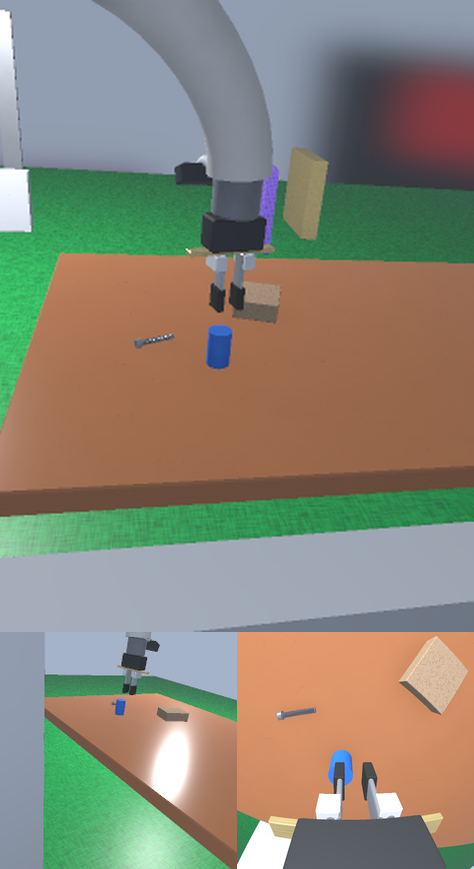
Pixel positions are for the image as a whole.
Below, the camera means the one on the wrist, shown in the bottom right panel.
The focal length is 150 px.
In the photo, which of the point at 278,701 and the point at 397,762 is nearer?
the point at 278,701

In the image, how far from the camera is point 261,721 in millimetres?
196

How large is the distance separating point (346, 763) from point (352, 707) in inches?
2.93

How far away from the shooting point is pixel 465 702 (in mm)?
200

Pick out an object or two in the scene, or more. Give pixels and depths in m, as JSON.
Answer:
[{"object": "bolt", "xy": [295, 713], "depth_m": 0.187}, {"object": "cylinder", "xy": [344, 758], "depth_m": 0.195}, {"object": "box", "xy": [434, 675], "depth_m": 0.158}]

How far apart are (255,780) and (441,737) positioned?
0.332m

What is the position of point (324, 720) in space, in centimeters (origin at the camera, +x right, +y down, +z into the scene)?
(-4.2, -4.2, 20.2)

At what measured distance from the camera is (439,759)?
23.6 centimetres

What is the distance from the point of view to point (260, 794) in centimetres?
24.7

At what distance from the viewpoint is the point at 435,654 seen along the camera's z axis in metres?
0.147

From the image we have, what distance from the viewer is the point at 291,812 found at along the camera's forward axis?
0.265 metres

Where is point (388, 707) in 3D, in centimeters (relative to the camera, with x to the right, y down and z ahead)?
(4.6, -5.9, 20.0)

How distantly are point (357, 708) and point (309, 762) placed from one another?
4.25 inches

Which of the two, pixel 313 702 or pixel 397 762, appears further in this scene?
pixel 397 762

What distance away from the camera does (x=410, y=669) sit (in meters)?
0.165

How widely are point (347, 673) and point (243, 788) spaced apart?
28.5 centimetres

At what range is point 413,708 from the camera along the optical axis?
0.202 m
